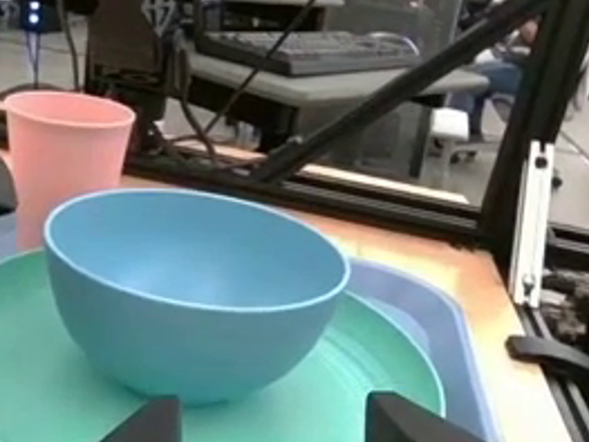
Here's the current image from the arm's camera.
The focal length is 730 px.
- By what amount is the point at x=30, y=209 deeper than the point at x=314, y=288? Answer in a sentence.
- From the viewpoint, the point at x=30, y=209 is farther than the point at x=314, y=288 by approximately 7.7 centimetres.
- By what amount is the point at x=278, y=153 deeper than the point at x=545, y=373? Answer in a sentence.
- From the viewpoint, the point at x=278, y=153 is farther than the point at x=545, y=373 by approximately 20.2 centimetres.
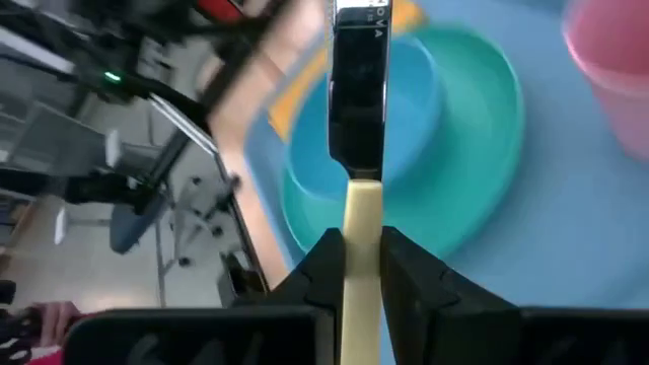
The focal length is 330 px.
- By what amount is the point at x=112, y=120 deeper than the point at x=563, y=37? Answer in a sentence.
- From the viewpoint, the point at x=112, y=120 is farther than the point at x=563, y=37 by approximately 340.2 centimetres.
- By what amount is the point at x=166, y=102 deeper than the point at x=348, y=72? Answer in a sentence.
- From the viewpoint, the point at x=166, y=102 is farther than the point at x=348, y=72 by approximately 51.3 centimetres.
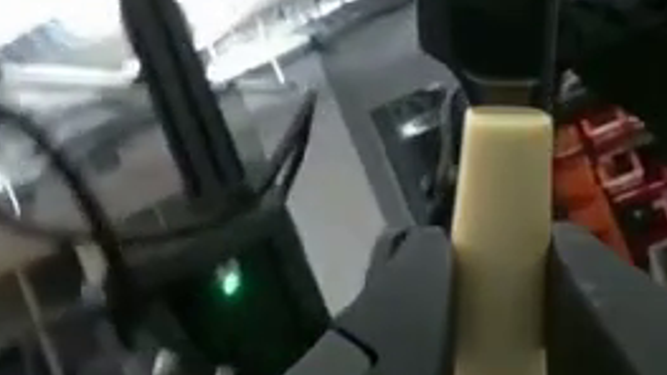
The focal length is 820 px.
- By what amount is the point at x=584, y=155 deeper than the point at x=642, y=287? Answer in a sentence.
- From the viewpoint, the point at x=584, y=155 is farther than the point at x=642, y=287 by approximately 222.0 centimetres.
- By what amount is the point at x=566, y=198 deeper than the point at x=485, y=191? Answer in a sentence.
- From the viewpoint, the point at x=566, y=198 is farther than the point at x=485, y=191 by approximately 226.1 centimetres.
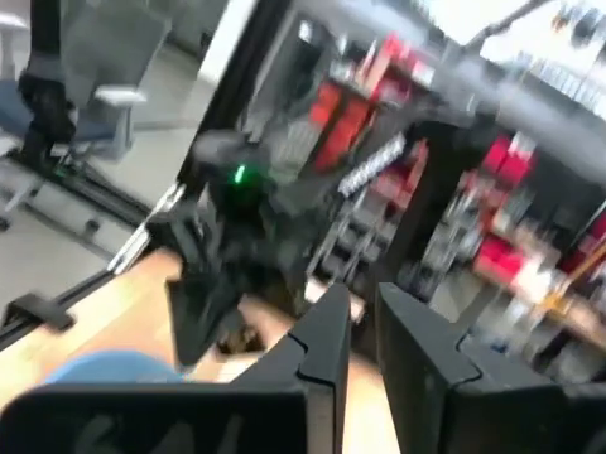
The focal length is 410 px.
- By what amount is the point at x=198, y=25 deeper than the point at x=120, y=146? Answer in a sentence.
- From the viewpoint, the point at x=198, y=25 is farther than the point at x=120, y=146 by approximately 296.1 centimetres.
